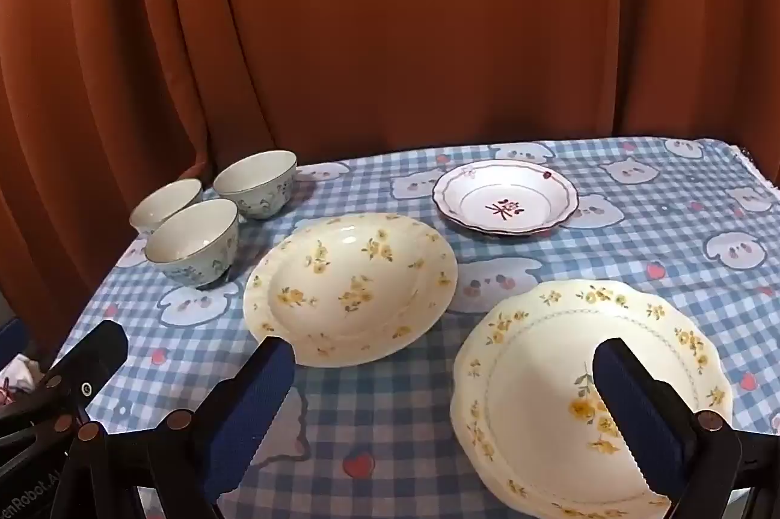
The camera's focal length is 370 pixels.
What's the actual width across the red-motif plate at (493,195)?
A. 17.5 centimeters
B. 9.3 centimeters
A

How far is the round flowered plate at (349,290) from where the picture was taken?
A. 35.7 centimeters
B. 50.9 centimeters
A

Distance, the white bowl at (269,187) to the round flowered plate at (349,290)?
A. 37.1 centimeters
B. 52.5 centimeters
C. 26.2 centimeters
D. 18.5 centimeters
D

